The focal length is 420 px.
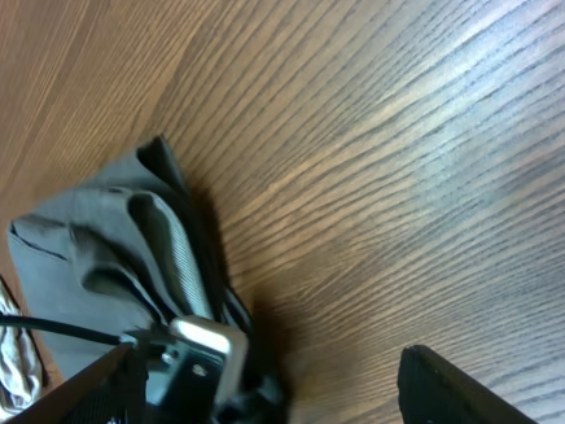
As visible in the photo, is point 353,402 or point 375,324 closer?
point 375,324

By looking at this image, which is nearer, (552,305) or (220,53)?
(552,305)

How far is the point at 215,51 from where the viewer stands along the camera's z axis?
292mm

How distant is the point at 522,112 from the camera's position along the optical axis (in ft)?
0.667

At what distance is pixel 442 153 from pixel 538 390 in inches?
5.47

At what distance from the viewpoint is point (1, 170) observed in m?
0.510

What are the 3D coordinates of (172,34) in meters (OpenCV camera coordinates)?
(-0.082, -0.132, 0.309)

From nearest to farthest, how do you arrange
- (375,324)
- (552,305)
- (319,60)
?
(552,305) < (319,60) < (375,324)

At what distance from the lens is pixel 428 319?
255 millimetres

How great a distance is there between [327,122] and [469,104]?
8.1 cm

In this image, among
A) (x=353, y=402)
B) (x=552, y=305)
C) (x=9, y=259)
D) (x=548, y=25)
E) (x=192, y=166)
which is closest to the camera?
(x=548, y=25)

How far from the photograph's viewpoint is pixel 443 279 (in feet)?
0.799

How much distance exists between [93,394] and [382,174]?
207mm

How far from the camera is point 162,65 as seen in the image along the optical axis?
0.323 meters

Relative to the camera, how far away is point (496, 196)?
0.218 metres

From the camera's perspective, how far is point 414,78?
226 millimetres

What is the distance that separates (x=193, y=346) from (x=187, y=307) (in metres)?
0.098

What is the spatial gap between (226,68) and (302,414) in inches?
10.52

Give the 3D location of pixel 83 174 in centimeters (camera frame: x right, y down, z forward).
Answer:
(-19.9, -3.8, 41.4)

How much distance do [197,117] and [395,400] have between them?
9.57 inches

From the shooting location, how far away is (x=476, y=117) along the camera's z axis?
0.214 m

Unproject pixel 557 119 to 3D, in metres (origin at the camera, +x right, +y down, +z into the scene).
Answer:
(0.127, -0.043, 0.196)
